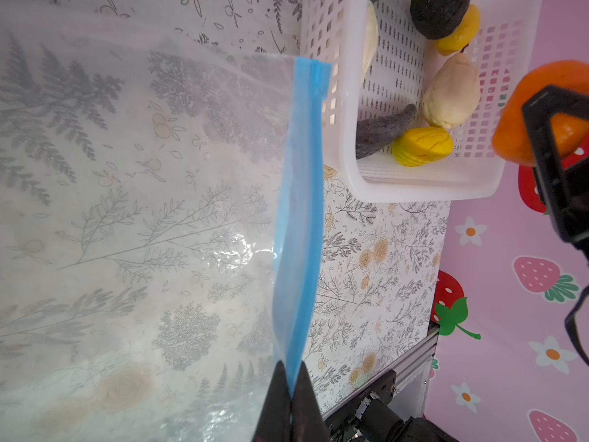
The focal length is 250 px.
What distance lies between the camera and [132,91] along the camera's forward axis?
175 millimetres

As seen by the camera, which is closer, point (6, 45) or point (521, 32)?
point (6, 45)

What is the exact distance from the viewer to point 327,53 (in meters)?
0.18

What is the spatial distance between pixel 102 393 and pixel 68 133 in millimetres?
186

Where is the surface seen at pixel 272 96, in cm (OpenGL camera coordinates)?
(-2.1, 11.0, -24.1)

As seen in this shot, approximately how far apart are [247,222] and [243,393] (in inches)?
7.49

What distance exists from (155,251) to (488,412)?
0.78 meters

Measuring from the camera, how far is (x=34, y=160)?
150 mm

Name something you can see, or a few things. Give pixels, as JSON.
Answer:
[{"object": "blue strip", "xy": [302, 214]}]

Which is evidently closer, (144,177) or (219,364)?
(144,177)

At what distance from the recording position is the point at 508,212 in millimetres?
511

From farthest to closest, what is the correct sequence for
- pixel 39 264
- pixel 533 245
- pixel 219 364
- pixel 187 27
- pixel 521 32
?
pixel 533 245 → pixel 521 32 → pixel 219 364 → pixel 187 27 → pixel 39 264

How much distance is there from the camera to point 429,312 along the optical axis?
579 millimetres

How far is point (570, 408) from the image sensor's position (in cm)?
45.5

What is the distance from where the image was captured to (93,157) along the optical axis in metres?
0.17

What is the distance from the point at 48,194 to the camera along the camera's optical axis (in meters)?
0.16

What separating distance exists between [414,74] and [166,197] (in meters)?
0.36

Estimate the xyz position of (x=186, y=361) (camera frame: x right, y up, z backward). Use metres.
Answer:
(-0.105, -0.127, -0.231)
